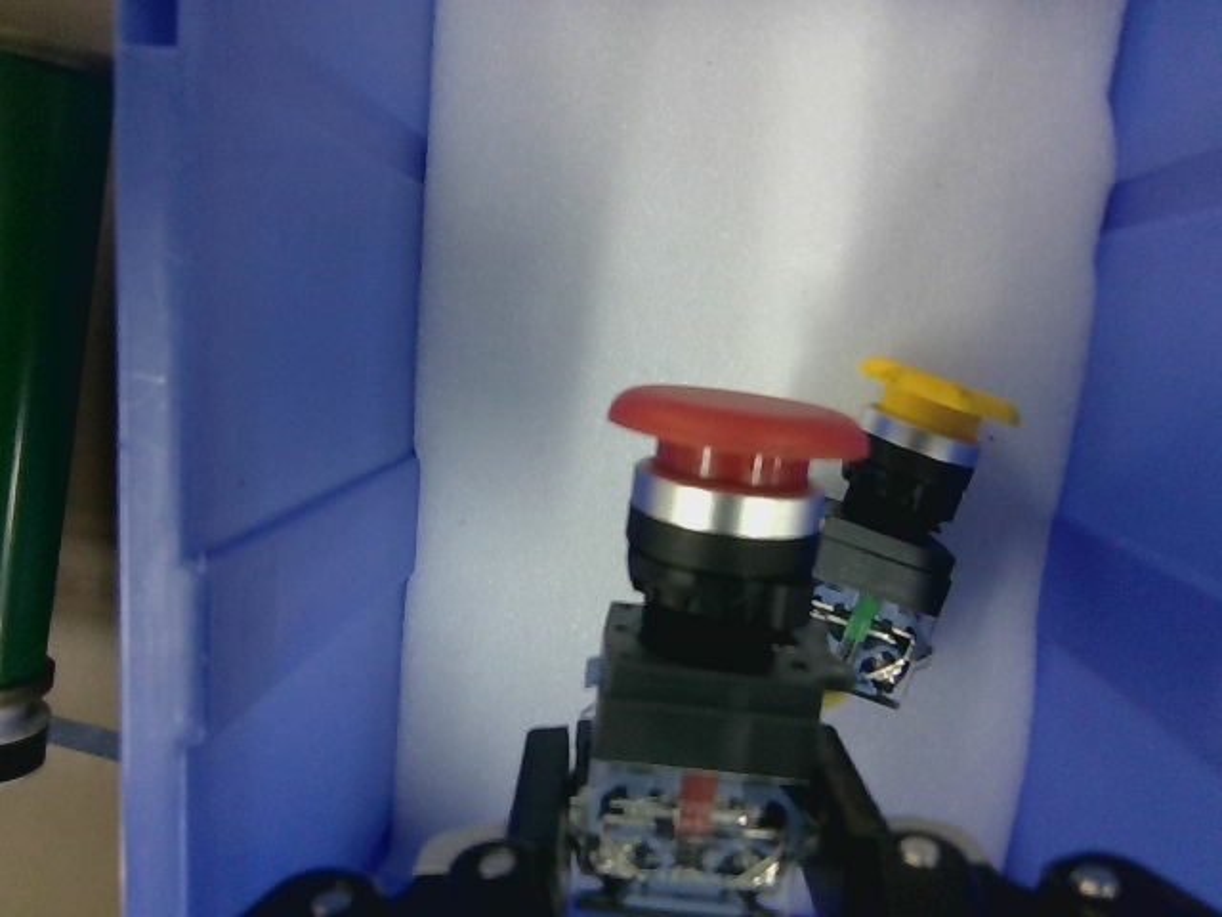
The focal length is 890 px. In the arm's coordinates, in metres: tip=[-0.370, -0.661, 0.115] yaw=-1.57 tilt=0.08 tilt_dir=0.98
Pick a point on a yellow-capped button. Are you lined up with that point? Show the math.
Yellow-capped button: pixel (923, 400)
Spot straight below the gripper: (680, 778)
Gap right in the image: about 0.057 m
Gap up in the image: about 0.067 m
Image right, in the arm's axes = (cos(yaw), sin(yaw)) = (cos(-1.57), sin(-1.57)) = (0.001, -1.000)
Image up, in the arm's axes = (-sin(yaw), cos(yaw)) = (1.000, 0.001)
Move = gap right * image right + gap up * image up = 0.057 * (0.001, -1.000) + 0.067 * (1.000, 0.001) = (0.067, -0.057) m
Goal = tip + move = (-0.370, -0.661) + (0.067, -0.057) = (-0.303, -0.718) m
Distance to move = sqrt(0.067^2 + (-0.057)^2) = 0.088 m
Lined up (within 0.02 m)? 0.088 >= 0.02, so no
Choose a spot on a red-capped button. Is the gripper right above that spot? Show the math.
Red-capped button: pixel (722, 438)
Spot straight below the gripper: (680, 778)
Gap right in the image: about 0.007 m
Gap up in the image: about 0.062 m
Image right, in the arm's axes = (cos(yaw), sin(yaw)) = (cos(-1.57), sin(-1.57)) = (0.001, -1.000)
Image up, in the arm's axes = (-sin(yaw), cos(yaw)) = (1.000, 0.001)
Move = gap right * image right + gap up * image up = 0.007 * (0.001, -1.000) + 0.062 * (1.000, 0.001) = (0.062, -0.007) m
Goal = tip + move = (-0.370, -0.661) + (0.062, -0.007) = (-0.308, -0.668) m
Distance to move = sqrt(0.062^2 + (-0.007)^2) = 0.062 m
Lined up (within 0.02 m)? 0.062 >= 0.02, so no
